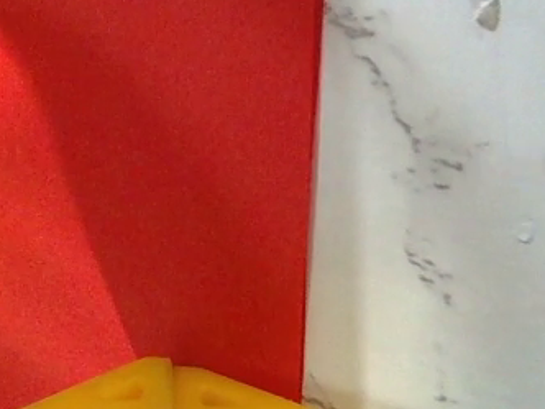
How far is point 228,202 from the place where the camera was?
82 millimetres

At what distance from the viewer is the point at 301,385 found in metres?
0.087

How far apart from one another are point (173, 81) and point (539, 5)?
41 millimetres

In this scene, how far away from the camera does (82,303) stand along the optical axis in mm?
97

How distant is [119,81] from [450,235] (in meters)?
0.045

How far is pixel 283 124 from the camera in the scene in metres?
0.078

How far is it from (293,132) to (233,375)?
3.4 cm

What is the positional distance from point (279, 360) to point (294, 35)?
41mm

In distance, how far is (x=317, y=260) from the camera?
0.083 meters

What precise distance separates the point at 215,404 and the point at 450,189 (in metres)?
0.037

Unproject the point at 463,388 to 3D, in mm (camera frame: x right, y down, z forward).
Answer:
(21, 20, 78)

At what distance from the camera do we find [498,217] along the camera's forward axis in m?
0.072

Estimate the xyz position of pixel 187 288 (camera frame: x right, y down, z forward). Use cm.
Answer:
(-1.2, 1.1, 8.8)

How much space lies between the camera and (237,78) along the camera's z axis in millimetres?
78

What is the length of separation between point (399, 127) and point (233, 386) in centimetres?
3.8

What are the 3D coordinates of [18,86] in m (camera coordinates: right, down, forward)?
(-0.038, -0.018, 0.093)

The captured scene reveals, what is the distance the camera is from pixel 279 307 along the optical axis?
84 mm

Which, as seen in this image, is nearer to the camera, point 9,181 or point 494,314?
point 494,314

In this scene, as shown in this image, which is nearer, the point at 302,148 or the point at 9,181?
the point at 302,148

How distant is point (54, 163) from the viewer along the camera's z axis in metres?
0.093
